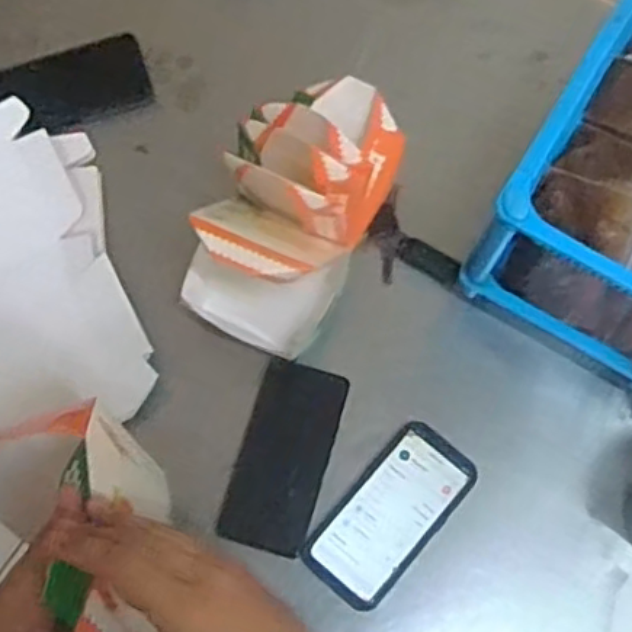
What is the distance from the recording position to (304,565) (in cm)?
68.5

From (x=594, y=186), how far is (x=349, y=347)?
0.833ft

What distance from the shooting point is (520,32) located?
84.5cm

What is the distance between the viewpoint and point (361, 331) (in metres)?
0.762

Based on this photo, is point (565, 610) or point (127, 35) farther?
point (127, 35)

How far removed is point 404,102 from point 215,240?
1.059 feet

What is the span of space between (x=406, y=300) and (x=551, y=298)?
131 mm

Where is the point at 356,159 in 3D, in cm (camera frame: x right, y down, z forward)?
(3.0, -11.6, 61.7)

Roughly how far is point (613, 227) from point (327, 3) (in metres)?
0.414

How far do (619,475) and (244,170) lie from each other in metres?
0.421

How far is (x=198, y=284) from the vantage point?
709 mm

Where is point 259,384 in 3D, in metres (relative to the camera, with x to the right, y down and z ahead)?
(-0.050, 0.061, 0.718)

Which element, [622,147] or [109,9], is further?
[109,9]

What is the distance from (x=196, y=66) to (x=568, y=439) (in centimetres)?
51.7

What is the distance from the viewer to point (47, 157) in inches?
30.54

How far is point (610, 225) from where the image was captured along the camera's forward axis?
626 millimetres

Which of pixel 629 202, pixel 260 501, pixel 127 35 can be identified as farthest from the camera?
pixel 127 35

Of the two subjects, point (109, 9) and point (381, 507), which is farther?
point (109, 9)

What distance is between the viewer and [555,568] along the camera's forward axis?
2.251 ft

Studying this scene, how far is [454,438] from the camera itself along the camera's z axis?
2.391 ft

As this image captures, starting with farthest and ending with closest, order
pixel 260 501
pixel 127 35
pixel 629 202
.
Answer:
1. pixel 127 35
2. pixel 260 501
3. pixel 629 202

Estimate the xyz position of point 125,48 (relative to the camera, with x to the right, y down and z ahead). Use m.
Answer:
(-0.193, -0.270, 0.845)

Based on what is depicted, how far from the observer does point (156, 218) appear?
777mm
